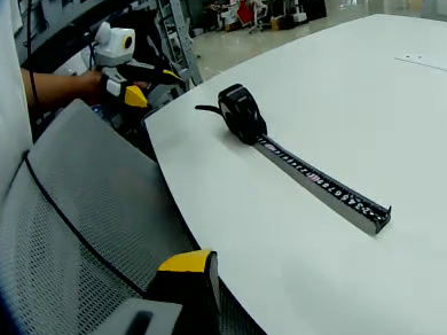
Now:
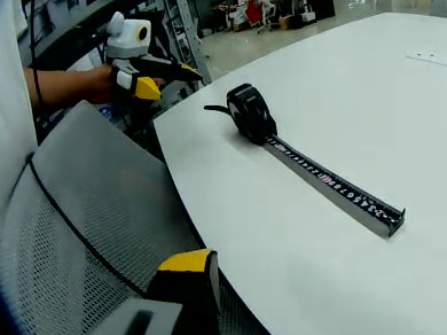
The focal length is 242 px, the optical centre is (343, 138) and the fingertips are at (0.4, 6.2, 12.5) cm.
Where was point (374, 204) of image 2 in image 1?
[361, 202]
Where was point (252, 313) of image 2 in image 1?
[245, 310]
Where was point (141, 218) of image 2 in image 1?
[134, 217]
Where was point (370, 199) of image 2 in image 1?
[357, 197]
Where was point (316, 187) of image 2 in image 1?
[306, 186]
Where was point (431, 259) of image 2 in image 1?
[419, 257]
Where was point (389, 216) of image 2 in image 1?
[375, 214]
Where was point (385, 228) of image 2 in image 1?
[372, 226]
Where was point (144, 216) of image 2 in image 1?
[138, 215]
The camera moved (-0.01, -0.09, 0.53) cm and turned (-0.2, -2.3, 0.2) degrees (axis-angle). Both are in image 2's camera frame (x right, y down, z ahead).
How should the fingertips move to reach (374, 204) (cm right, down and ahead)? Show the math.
Same point in image 1: (361, 202)
Lens distortion: small
With the camera's turn undone = (361, 202) rotated by (0.2, 2.3, -0.2) degrees = (371, 201)
Disparity in x = 371 - 374 = -3 px, too small to triangulate
Depth ≈ 24.1 cm
Right of the camera ≈ 3.2 cm
Down from the camera ≈ 6.8 cm
From the fingertips = (right, down, depth) - fingertips = (3.2, 6.8, 24.1) - (0.4, 6.2, 12.5) = (2.8, 0.6, 11.6) cm
Between the fingers? no
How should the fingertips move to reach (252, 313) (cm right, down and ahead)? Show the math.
Same point in image 1: (245, 310)
Lens distortion: too large to triangulate
Depth ≈ 16.8 cm
Right of the camera ≈ -8.3 cm
Down from the camera ≈ 16.0 cm
From the fingertips = (right, down, depth) - fingertips = (-8.3, 16.0, 16.8) - (0.4, 6.2, 12.5) = (-8.7, 9.8, 4.3) cm
Between the fingers? no
